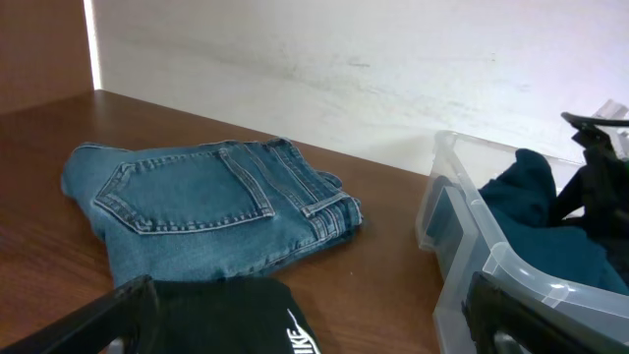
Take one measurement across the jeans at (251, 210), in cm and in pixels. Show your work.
Real span: about 26.4 cm
Endpoints: (85, 214), (358, 208)
Span in pixels = sqrt((358 - 85)^2 + (214 - 208)^2) = 273 px
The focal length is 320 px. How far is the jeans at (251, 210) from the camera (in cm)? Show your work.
Distance from the camera = focal length * real span / span in pixels = 320 * 26.4 / 273 = 30.9 cm
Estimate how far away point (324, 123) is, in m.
0.621
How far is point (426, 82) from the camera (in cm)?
55.1
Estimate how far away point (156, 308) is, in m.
0.096
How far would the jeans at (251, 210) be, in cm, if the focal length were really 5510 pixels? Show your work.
Distance from the camera = focal length * real span / span in pixels = 5510 * 26.4 / 273 = 532.8 cm
